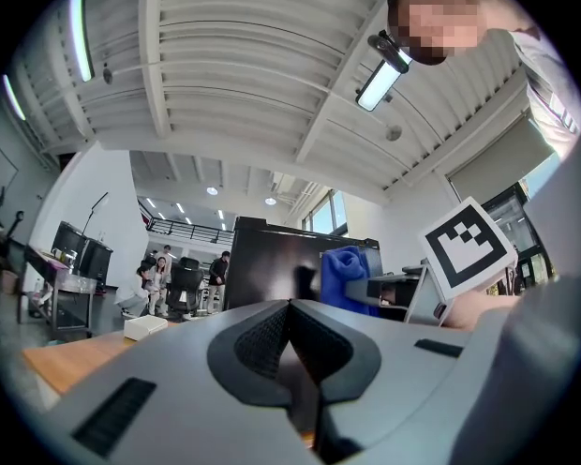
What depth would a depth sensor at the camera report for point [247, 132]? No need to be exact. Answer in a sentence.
The picture puts point [247, 132] at a depth of 161 cm.
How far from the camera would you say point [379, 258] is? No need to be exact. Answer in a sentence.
The picture puts point [379, 258] at a depth of 39 cm.
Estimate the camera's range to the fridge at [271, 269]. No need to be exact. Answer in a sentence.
Relative to the camera, the fridge at [271, 269] sits at a depth of 27 cm.
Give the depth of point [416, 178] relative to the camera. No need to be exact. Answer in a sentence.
From the viewpoint of this photo, point [416, 178] is 189 cm away.
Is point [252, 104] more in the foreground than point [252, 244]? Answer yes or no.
no
